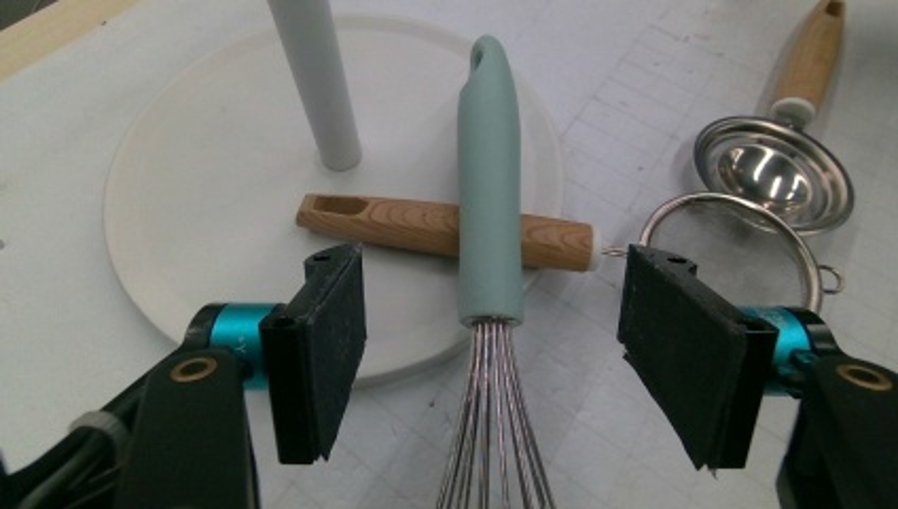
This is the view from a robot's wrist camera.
* **width across the pale green handle:** 2.2 centimetres
